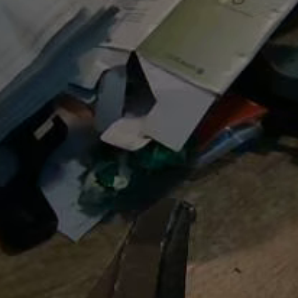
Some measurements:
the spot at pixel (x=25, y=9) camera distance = 0.231 meters
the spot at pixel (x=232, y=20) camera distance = 0.252 meters
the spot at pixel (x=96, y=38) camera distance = 0.228 meters
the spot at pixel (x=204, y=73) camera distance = 0.240 meters
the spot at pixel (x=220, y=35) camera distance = 0.249 meters
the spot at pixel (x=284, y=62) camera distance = 0.291 meters
